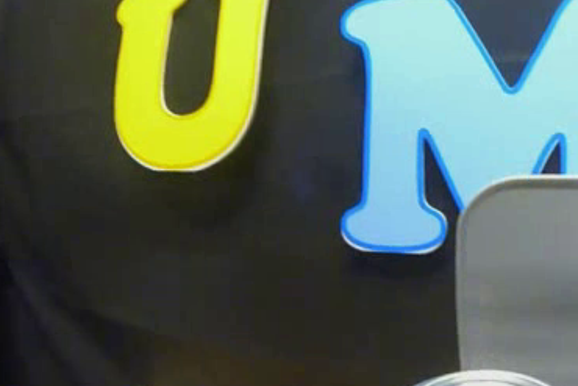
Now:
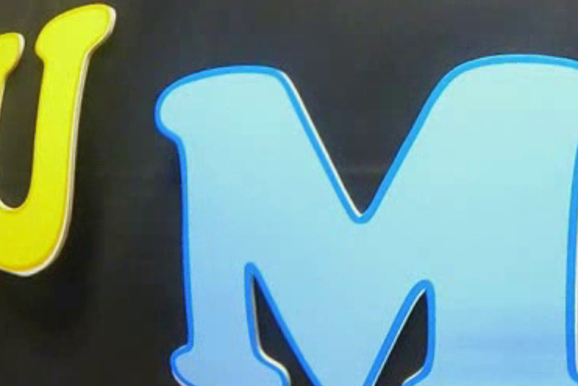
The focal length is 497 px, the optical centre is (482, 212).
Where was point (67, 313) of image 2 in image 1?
[226, 206]
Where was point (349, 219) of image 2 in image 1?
[502, 91]
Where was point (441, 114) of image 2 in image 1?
[567, 20]
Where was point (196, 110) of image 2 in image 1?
[377, 21]
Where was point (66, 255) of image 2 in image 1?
[245, 145]
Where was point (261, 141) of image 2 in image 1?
[432, 41]
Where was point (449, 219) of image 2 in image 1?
[576, 91]
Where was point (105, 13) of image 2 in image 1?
out of view
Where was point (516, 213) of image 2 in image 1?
out of view
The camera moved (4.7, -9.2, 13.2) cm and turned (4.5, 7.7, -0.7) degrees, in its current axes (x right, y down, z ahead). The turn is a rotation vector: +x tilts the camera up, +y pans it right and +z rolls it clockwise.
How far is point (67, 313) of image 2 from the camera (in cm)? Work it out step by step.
Same point in image 1: (226, 206)
Lens distortion: too large to triangulate
Depth by eye ≈ 34.3 cm
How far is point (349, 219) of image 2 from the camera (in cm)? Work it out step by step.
Same point in image 1: (502, 91)
Lens distortion: too large to triangulate
Depth by eye ≈ 31.1 cm
